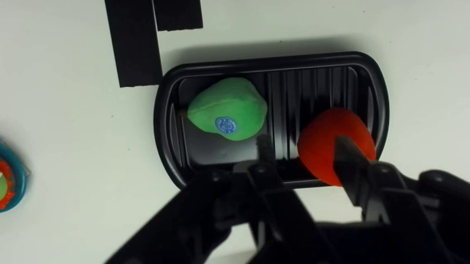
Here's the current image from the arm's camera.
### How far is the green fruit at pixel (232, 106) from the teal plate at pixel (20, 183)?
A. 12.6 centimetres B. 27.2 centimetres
B

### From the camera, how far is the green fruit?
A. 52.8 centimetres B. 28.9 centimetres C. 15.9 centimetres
B

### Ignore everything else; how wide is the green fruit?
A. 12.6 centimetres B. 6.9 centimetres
B

